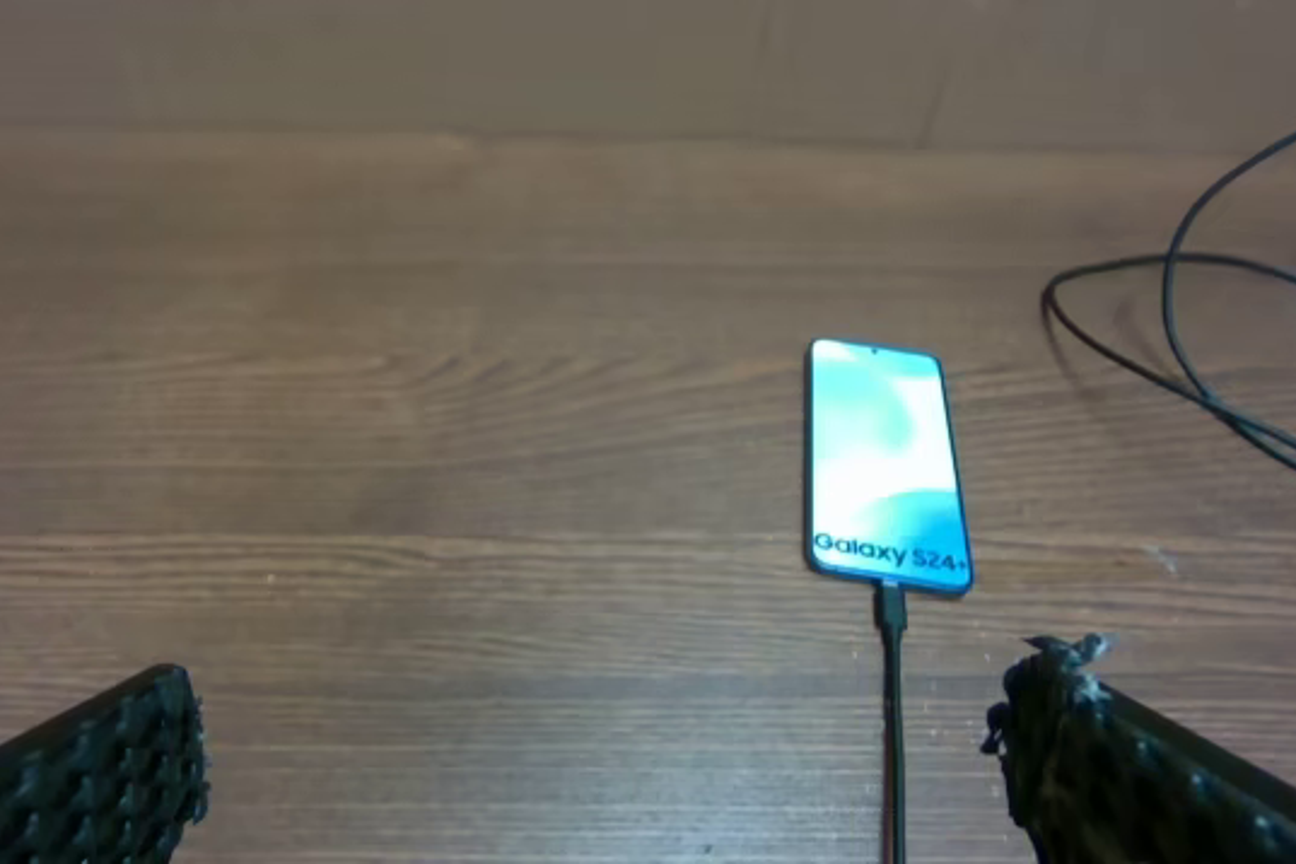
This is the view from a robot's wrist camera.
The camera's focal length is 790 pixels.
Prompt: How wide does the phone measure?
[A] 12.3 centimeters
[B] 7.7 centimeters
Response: B

